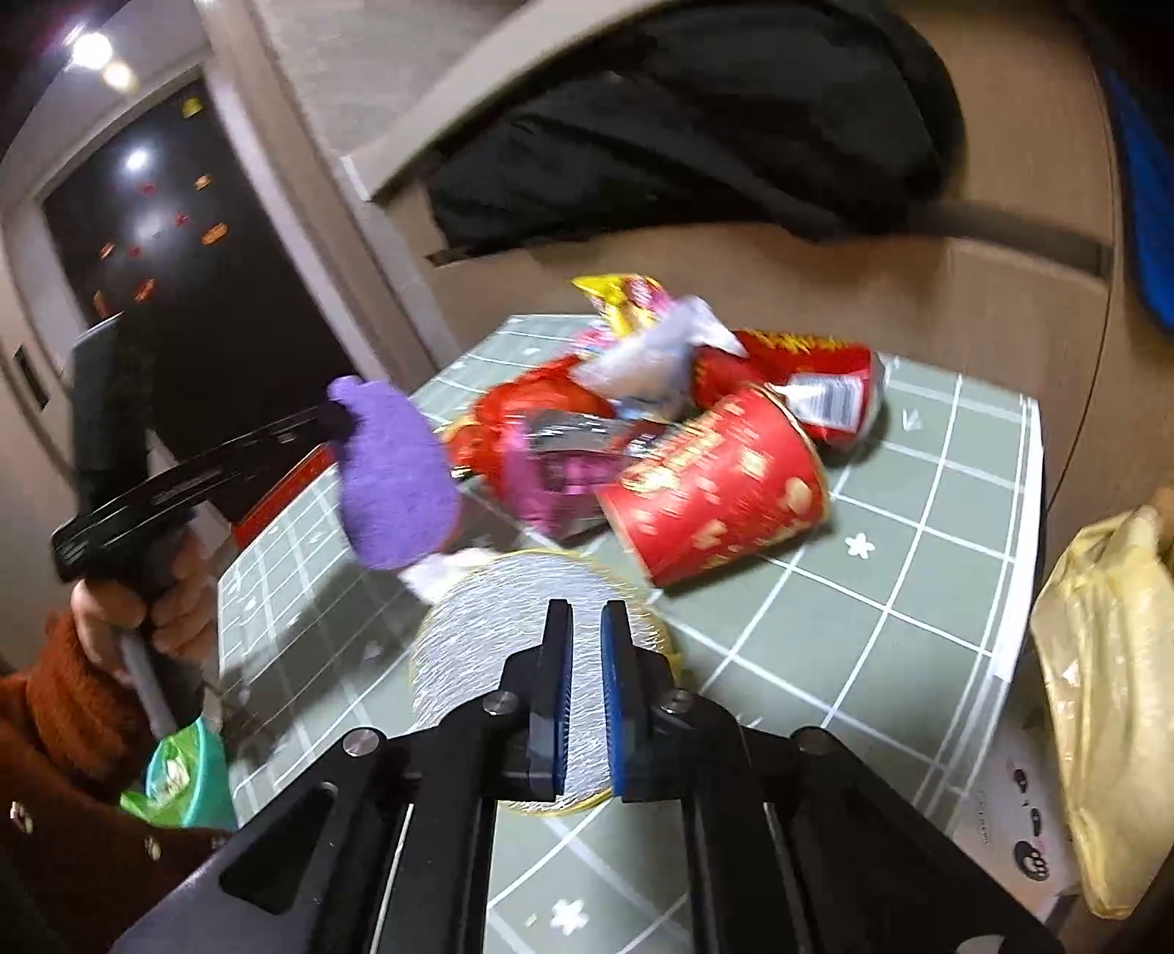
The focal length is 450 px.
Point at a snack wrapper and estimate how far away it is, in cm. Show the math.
Position in the image: (556, 455)
Opposite edges: (572, 535), (586, 415)
Apparent size = √((586 - 572)² + (535 - 415)²) = 121 px
Physical size ≈ 6.1 cm
Distance = focal length · physical size / apparent size = 450 · 6.1 / 121 = 22.7 cm
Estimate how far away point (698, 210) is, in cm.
29.3
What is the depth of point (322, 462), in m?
1.843
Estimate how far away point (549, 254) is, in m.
0.462
